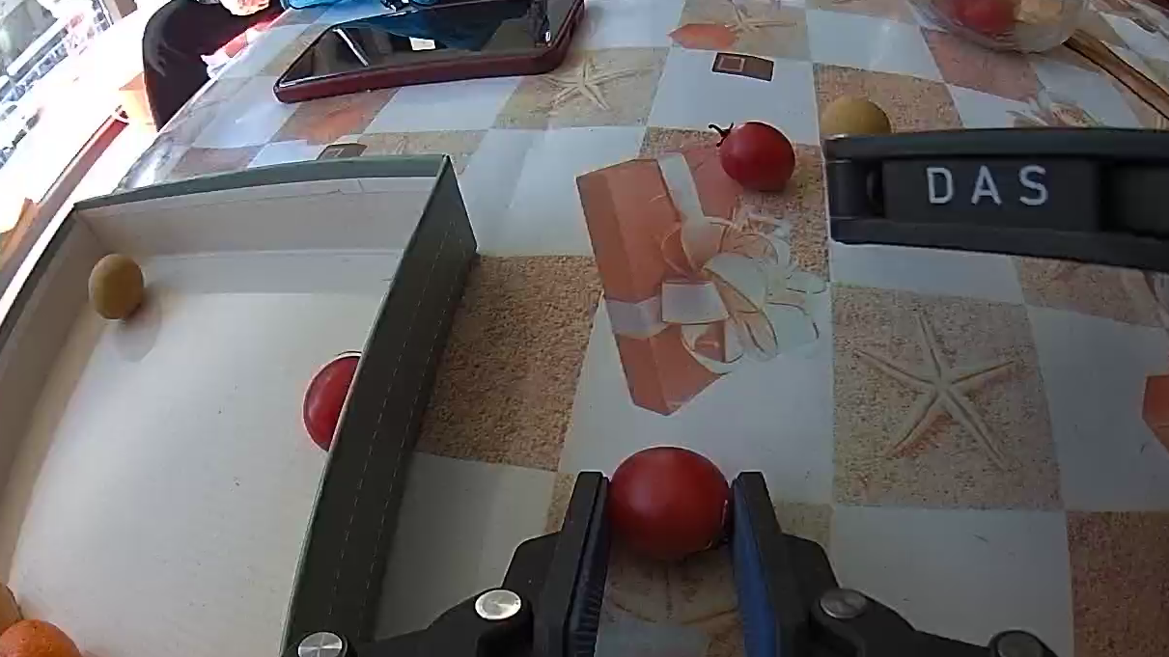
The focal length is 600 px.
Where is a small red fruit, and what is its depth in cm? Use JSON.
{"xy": [754, 153], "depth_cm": 17.4}
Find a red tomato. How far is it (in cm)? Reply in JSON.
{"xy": [668, 497], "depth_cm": 10.7}
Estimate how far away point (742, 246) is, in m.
0.17
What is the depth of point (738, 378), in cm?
14.7
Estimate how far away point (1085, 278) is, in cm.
16.5
